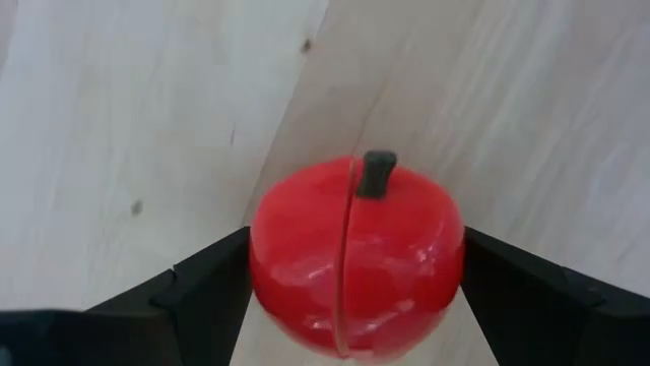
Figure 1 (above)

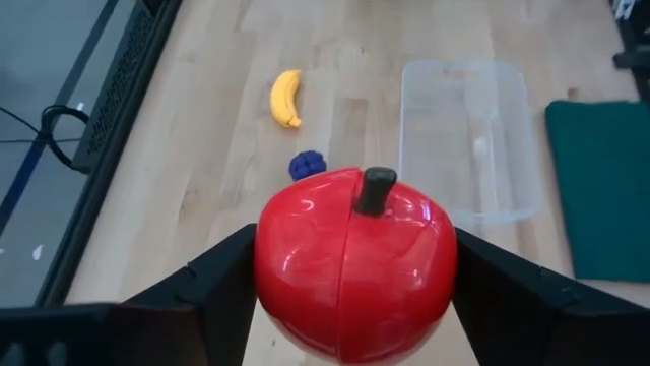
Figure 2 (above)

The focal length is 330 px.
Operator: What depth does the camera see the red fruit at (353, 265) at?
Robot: 7 cm
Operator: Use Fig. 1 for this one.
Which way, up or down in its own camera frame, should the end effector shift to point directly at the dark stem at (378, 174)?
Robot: up
